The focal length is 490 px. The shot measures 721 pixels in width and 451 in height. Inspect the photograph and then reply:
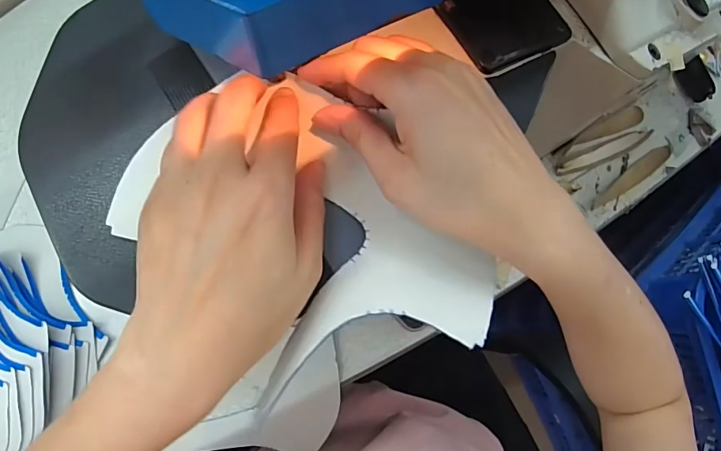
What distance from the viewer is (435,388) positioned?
529 millimetres

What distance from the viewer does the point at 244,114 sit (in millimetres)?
199

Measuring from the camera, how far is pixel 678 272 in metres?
0.551

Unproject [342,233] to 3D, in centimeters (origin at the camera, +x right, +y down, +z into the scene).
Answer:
(-0.9, 0.4, 23.3)

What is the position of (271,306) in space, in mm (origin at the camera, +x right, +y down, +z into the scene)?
(-35, 32, 188)

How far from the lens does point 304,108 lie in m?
0.240

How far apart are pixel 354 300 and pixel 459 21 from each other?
0.571 ft

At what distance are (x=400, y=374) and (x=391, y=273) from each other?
33.0cm

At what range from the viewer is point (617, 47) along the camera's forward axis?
0.264 metres

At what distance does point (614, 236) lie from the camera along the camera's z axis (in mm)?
886

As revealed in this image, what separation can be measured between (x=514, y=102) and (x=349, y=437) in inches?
12.55

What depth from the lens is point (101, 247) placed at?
8.74 inches

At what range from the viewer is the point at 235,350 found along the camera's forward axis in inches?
7.11

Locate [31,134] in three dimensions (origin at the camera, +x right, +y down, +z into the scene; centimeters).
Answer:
(-18.2, -5.9, 22.9)

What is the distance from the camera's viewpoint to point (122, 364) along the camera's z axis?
17.3 cm
